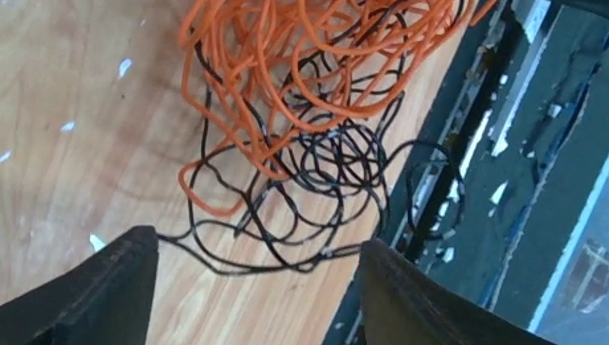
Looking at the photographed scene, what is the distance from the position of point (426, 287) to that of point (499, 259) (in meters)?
0.24

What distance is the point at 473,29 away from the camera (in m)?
0.28

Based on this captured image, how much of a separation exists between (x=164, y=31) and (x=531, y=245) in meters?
0.25

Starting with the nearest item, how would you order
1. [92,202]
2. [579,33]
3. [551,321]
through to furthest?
[92,202] → [579,33] → [551,321]

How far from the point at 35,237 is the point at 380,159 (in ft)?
0.48

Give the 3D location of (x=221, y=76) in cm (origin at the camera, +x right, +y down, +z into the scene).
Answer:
(-2.8, -3.3, 19.1)

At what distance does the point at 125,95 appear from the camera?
0.18m

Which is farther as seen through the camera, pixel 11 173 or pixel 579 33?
pixel 579 33

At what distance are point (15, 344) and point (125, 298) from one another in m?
0.04

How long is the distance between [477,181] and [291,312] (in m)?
0.12

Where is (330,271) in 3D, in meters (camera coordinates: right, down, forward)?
(0.011, 0.045, 0.259)

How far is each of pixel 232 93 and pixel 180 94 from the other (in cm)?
2.2

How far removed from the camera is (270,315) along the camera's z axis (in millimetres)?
246

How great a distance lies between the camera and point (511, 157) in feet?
1.03

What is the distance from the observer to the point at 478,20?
0.28m

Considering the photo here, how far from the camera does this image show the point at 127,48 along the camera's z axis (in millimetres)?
181

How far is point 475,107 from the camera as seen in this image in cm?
29.4

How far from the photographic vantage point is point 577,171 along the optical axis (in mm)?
348

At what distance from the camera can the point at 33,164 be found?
17.3 cm

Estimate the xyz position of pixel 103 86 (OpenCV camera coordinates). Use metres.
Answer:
(-0.065, -0.028, 0.180)

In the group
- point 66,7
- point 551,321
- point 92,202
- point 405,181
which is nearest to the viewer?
point 66,7

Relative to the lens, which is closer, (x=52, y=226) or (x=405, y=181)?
(x=52, y=226)

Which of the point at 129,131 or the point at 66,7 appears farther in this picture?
the point at 129,131
